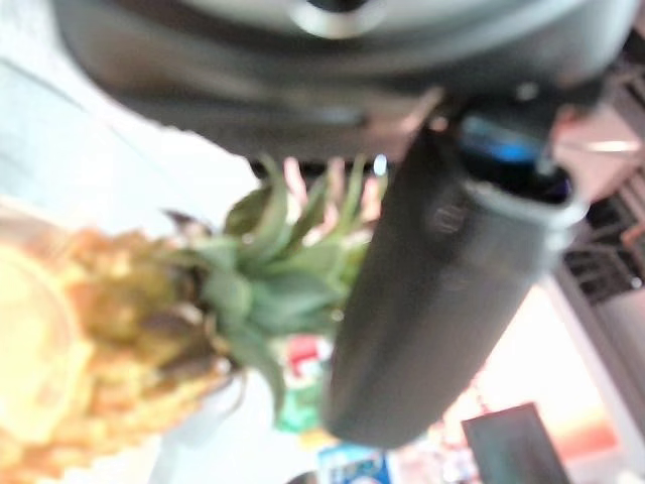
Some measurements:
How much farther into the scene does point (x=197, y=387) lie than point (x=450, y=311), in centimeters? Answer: Estimated 4.8 cm.
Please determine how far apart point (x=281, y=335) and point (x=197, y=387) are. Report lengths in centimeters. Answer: It comes to 3.5 cm.
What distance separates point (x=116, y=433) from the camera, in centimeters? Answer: Depth: 9.7 cm.
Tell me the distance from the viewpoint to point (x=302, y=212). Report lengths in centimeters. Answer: 11.6 cm, roughly.
